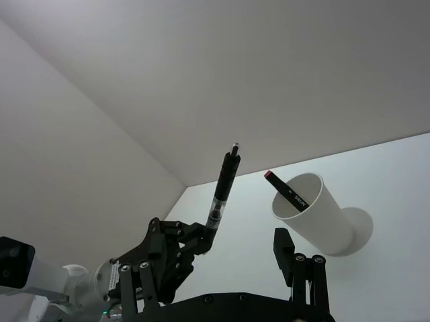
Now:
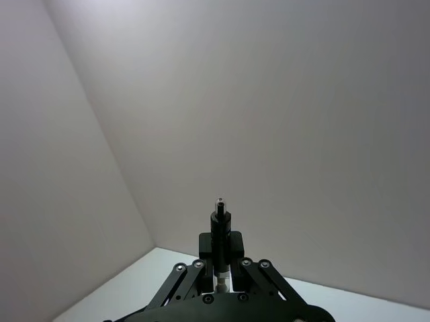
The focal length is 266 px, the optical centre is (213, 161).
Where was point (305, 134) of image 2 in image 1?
[271, 17]
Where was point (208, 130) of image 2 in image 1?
[185, 56]
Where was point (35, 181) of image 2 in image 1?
[59, 169]
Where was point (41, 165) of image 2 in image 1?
[57, 154]
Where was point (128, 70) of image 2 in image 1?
[88, 31]
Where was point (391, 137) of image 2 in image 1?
out of view
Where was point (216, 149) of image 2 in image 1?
[199, 72]
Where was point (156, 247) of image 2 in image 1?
[187, 187]
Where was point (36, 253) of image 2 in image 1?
[90, 225]
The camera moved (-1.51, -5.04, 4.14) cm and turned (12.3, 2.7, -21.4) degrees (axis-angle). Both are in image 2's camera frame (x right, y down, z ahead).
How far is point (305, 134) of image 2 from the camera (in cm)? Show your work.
In image 1: (271, 17)
Lens distortion: small
Without the rotation = (271, 17) rotated by (-12.3, -2.7, 21.4) degrees = (289, 109)
Parallax in y = 109 - 134 = -25 px
Pixels from centre = 109 - 161 = -52 px
Depth = (focal length * move down - pixels from centre * move ahead) / parallax = (266 * (-5.04) - (-52) * 4.14) / (-25) = (-1340.64 - (-215.28)) / (-25) = -1125.36 / (-25) = 45.0 cm
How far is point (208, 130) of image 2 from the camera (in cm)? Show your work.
In image 1: (185, 56)
Lens distortion: small
Without the rotation = (185, 56) rotated by (-12.3, -2.7, 21.4) degrees = (202, 111)
Parallax in y = 111 - 130 = -19 px
Pixels from centre = 111 - 161 = -50 px
Depth = (focal length * move down - pixels from centre * move ahead) / parallax = (266 * (-5.04) - (-50) * 4.14) / (-19) = (-1340.64 - (-207)) / (-19) = -1133.64 / (-19) = 59.7 cm
